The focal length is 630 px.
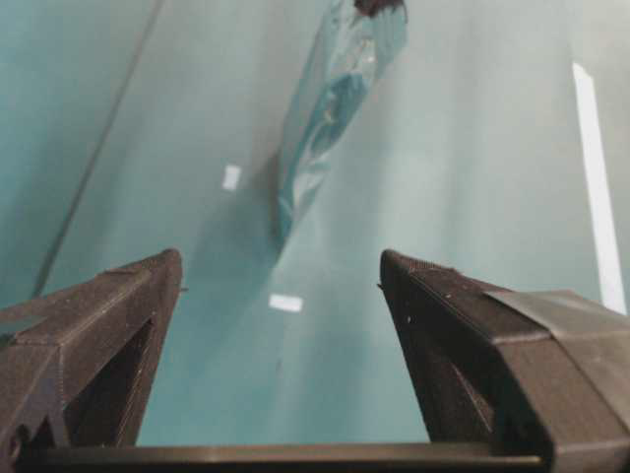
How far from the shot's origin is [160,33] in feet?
1.55

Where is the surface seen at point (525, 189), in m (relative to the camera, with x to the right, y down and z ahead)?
(0.160, -0.031, 0.451)

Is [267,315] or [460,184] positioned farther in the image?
[460,184]

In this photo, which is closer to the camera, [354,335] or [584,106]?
[354,335]

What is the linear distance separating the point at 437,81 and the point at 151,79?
0.22 metres

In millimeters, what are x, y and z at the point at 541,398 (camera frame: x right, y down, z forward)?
(30, 21, 78)

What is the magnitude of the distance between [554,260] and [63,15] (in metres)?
0.39

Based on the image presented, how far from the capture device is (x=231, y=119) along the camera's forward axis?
0.43 metres

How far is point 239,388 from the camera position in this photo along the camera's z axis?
0.33 metres

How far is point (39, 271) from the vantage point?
1.134 ft

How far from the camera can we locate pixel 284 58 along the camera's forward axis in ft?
1.57

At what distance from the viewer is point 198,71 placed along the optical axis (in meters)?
0.46

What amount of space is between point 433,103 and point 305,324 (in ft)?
0.72

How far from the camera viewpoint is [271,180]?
1.345 ft

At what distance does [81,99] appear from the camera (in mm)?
422

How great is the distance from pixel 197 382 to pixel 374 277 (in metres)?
0.13

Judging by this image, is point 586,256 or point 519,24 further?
point 519,24
